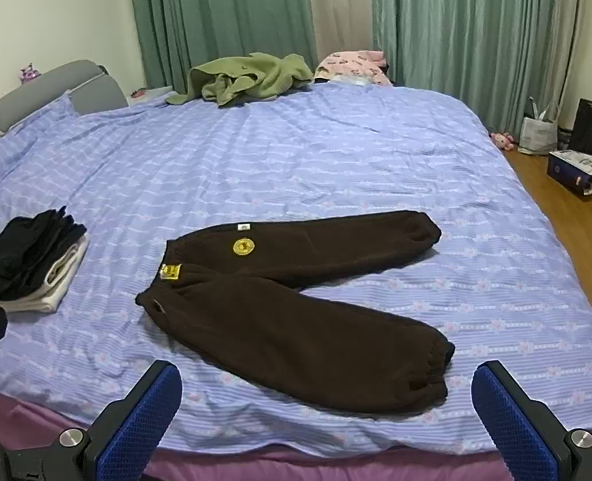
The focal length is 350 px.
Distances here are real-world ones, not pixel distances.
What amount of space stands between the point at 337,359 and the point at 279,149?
2.400ft

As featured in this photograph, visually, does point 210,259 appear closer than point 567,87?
Yes

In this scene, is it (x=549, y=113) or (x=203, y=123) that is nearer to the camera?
(x=203, y=123)

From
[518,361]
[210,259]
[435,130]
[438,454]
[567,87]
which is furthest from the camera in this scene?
[567,87]

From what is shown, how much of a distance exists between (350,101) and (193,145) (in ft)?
2.317

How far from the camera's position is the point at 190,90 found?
176.2 centimetres

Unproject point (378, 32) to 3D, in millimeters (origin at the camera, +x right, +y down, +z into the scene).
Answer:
(522, -1408, 2044)

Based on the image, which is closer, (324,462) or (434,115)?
(324,462)

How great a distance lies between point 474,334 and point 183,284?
1.689ft

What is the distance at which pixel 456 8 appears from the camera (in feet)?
6.005

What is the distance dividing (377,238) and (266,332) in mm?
298

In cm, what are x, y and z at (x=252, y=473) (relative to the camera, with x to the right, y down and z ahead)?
(-7.1, 33.5, 43.0)

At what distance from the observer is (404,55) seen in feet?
6.882

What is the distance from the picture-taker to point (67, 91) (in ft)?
4.736

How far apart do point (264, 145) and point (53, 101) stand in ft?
4.109

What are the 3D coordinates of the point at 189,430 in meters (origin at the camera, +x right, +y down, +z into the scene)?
(-0.161, 0.275, 0.448)

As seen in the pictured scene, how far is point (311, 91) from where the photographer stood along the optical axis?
5.190 feet

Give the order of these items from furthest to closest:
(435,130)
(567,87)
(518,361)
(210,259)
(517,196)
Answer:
(567,87) → (435,130) → (517,196) → (210,259) → (518,361)

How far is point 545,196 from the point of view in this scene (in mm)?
1735

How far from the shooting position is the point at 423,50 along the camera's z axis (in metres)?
2.032

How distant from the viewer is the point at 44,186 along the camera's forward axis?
100.2 cm

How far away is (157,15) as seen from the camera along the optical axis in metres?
2.137

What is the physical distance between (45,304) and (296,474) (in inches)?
25.01
